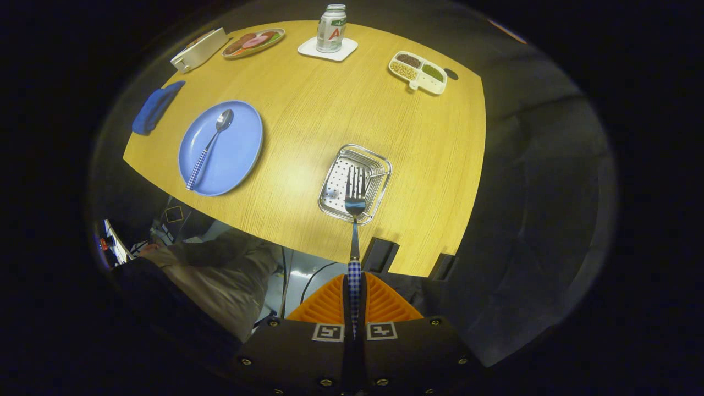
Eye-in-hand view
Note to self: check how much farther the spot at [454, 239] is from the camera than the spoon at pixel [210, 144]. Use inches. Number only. 4.9
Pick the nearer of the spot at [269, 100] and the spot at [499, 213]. spot at [269, 100]
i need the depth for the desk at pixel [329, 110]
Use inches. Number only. 11.9
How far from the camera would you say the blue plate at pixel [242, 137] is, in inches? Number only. 10.5
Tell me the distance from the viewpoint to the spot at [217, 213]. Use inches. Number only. 11.0
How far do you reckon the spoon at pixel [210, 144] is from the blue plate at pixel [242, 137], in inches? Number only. 3.1
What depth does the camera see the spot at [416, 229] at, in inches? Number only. 14.1
